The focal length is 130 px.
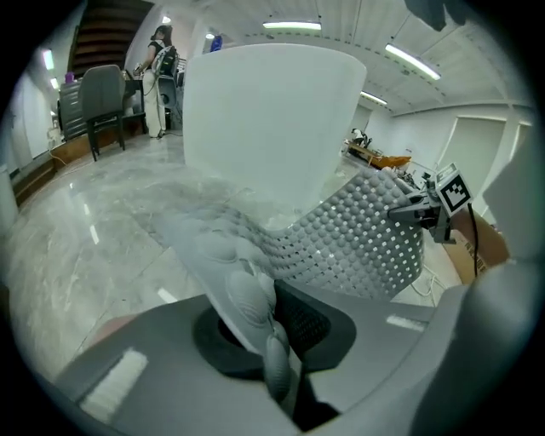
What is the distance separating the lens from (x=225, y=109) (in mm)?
413

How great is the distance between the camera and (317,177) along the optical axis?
0.46m

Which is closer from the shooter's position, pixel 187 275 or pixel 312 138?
pixel 187 275

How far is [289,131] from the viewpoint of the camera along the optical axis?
0.40 metres

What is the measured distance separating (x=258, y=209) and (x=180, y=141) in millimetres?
1346

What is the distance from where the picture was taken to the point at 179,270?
0.24 metres

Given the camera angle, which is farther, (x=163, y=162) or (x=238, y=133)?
(x=163, y=162)

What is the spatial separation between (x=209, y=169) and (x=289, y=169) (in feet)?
1.39

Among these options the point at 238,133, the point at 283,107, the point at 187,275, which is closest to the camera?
the point at 187,275

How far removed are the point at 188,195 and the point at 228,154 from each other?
0.810 feet

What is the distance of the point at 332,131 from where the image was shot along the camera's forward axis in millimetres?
354

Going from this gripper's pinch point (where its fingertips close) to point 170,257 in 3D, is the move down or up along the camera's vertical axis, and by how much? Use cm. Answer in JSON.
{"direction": "down", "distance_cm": 4.5}

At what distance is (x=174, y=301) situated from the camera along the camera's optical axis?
0.19 m

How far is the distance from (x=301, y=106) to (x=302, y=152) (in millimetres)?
154

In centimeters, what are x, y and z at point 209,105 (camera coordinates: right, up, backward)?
(-27.8, 48.8, -42.0)

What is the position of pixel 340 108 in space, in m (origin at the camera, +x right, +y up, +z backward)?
(0.207, 0.335, -0.300)

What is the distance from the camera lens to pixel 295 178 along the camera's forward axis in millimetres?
480

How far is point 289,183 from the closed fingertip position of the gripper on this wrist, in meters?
0.44

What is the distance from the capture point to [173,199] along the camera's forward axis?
41.3 cm

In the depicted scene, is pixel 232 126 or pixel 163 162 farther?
pixel 163 162

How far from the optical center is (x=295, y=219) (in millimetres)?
473

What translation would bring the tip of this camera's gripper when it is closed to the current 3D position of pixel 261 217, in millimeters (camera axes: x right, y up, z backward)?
(-47, 52, -333)

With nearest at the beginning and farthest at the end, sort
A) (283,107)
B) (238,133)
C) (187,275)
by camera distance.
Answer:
(187,275) < (283,107) < (238,133)

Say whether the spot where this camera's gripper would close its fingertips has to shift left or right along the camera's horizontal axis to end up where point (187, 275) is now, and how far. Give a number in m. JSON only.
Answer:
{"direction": "left", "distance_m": 0.195}

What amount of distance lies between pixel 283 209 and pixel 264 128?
0.32 meters

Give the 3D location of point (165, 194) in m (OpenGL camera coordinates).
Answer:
(-0.429, 0.090, -0.423)

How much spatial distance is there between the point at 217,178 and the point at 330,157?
51.4 cm
